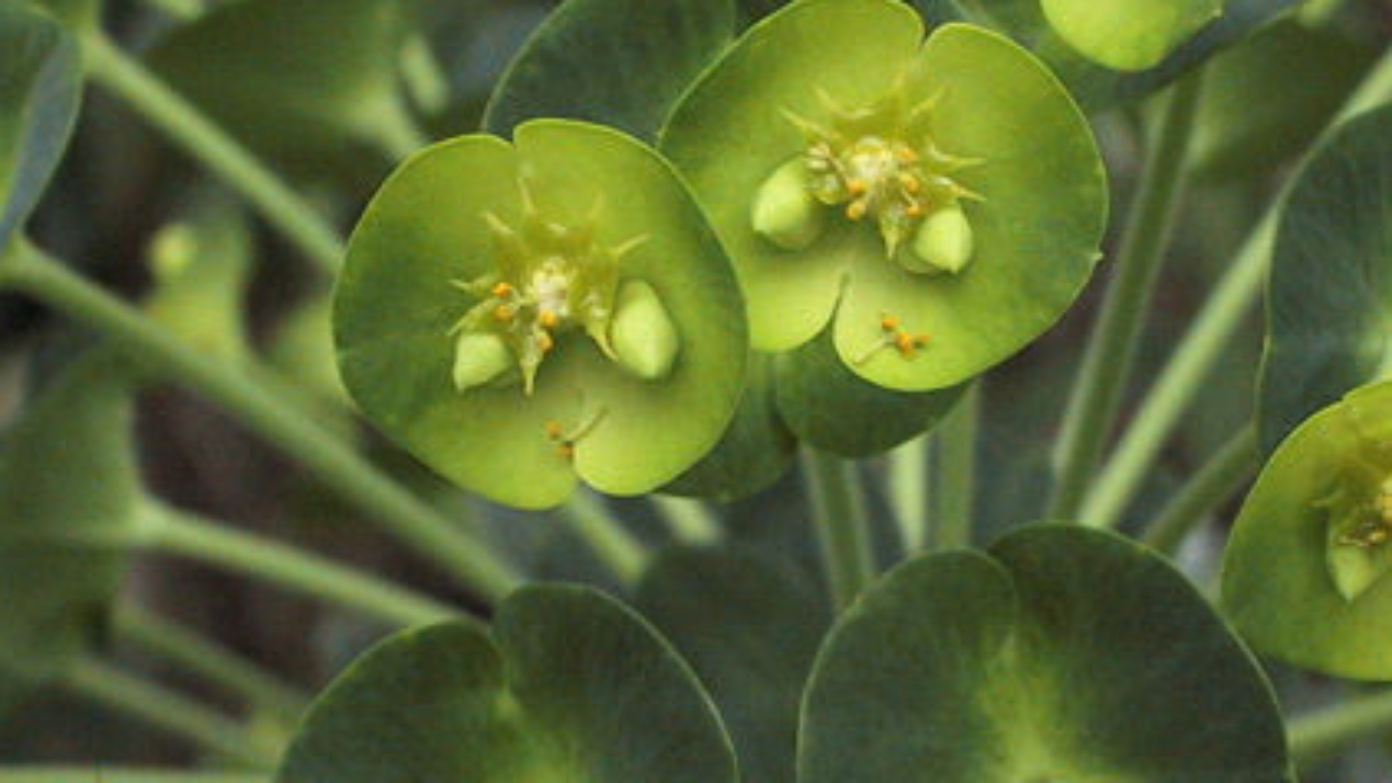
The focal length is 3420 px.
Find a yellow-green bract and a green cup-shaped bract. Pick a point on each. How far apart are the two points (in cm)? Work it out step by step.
Yellow-green bract: at (541, 314), depth ~ 12.4 cm
Green cup-shaped bract: at (949, 133), depth ~ 12.6 cm
Difference in the image plane ~ 1.6 cm
Depth difference = 12.6 - 12.4 = 0.2 cm
Total distance = sqrt(difference in the image plane**2 + depth difference**2) = sqrt(1.6**2 + 0.2**2) = 1.6 cm
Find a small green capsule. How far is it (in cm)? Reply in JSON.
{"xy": [643, 330], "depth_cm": 12.3}
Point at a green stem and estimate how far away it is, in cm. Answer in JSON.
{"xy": [1258, 251], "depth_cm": 15.9}
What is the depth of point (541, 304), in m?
0.12
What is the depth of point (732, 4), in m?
0.13
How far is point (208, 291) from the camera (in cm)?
19.6
